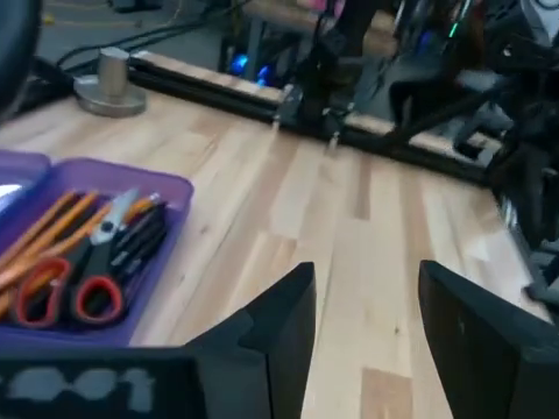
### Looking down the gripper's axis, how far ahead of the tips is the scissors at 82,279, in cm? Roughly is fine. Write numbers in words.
seventeen centimetres

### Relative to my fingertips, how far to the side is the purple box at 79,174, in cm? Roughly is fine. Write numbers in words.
twenty-nine centimetres to the left

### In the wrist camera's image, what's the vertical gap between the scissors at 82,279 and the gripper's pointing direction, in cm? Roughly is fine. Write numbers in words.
ten centimetres down

